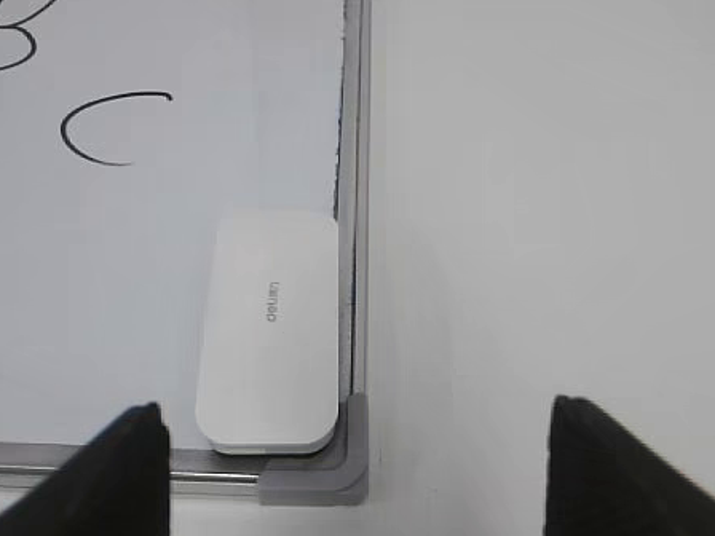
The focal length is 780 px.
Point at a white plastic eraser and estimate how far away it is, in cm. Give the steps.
Location: (268, 334)
Edge pixels: (203, 332), (337, 332)
Apparent size = 337 − 203 = 134 px
Actual size ≈ 6.2 cm
Distance = focal length × actual size ÷ apparent size = 780 × 6.2 ÷ 134 = 36.1 cm
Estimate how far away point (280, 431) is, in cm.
32.9
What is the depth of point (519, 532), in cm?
33.9
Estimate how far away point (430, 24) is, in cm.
54.7
